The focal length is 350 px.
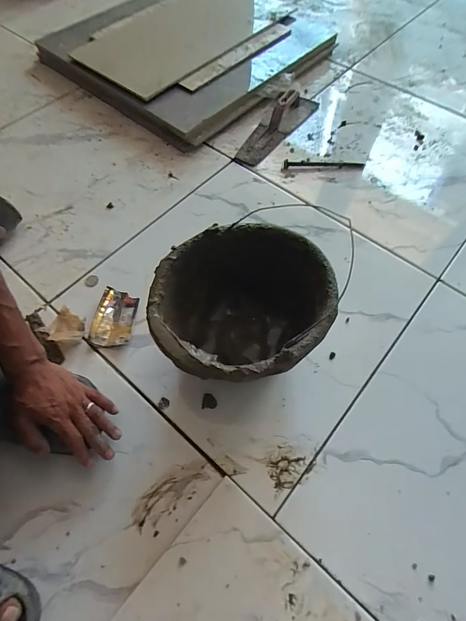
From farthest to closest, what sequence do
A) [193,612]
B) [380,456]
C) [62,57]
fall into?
1. [62,57]
2. [380,456]
3. [193,612]

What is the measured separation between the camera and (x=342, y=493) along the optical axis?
0.475m

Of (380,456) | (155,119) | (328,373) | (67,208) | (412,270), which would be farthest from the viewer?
(155,119)

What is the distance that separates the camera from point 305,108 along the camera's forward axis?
34.89 inches

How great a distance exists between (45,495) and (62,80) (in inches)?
40.08

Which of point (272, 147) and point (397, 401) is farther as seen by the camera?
point (272, 147)

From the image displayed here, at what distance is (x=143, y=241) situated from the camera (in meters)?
0.697

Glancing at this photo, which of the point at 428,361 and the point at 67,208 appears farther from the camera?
the point at 67,208

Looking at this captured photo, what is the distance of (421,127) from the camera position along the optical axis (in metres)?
0.858

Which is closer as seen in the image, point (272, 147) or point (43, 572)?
point (43, 572)

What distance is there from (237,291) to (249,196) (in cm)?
30.2

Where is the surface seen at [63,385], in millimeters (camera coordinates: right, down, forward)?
(-230, 101, 469)

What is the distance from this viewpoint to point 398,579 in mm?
430

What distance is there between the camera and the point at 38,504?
46.7cm

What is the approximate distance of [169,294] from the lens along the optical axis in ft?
1.542

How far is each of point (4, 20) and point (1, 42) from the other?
9.3cm

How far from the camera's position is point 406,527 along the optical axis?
0.456 m

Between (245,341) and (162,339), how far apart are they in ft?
0.616

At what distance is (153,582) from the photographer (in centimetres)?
42.0

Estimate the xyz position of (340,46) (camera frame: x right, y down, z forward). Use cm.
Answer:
(32.0, -78.7, 103.1)

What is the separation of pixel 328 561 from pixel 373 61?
4.032ft

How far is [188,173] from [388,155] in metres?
0.466

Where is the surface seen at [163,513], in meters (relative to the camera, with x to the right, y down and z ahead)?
(-0.094, 0.271, 0.463)
